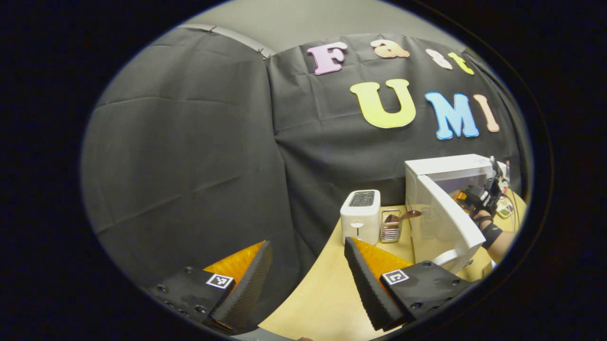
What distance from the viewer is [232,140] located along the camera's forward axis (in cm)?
63.0

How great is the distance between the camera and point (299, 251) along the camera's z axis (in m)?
0.949

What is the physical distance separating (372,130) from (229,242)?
91.3 centimetres

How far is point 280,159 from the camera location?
35.25 inches

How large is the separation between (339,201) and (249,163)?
0.555 meters

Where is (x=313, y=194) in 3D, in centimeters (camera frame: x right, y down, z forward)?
(5.7, 14.9, 91.9)

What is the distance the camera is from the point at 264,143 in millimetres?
806

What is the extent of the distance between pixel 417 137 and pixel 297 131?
69.7 centimetres

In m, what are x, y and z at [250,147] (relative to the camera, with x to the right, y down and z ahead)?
(-0.268, -0.145, 0.714)

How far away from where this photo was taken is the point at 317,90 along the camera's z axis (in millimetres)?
808

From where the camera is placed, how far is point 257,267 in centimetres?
9.0

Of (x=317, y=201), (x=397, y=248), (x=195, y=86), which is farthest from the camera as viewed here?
(x=317, y=201)

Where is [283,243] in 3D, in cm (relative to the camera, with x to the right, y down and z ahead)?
(-11.7, 45.4, 77.4)

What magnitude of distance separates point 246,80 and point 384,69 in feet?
2.839

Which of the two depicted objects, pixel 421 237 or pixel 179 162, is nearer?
pixel 421 237

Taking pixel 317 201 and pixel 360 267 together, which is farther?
pixel 317 201

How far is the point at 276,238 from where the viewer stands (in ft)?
2.434

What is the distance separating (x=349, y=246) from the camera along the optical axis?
123 mm

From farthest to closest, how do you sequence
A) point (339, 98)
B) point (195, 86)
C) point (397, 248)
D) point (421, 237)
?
1. point (339, 98)
2. point (195, 86)
3. point (397, 248)
4. point (421, 237)

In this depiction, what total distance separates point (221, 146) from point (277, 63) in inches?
37.04

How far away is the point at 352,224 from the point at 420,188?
0.262m

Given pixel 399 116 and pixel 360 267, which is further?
pixel 399 116

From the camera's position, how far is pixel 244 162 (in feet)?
2.214
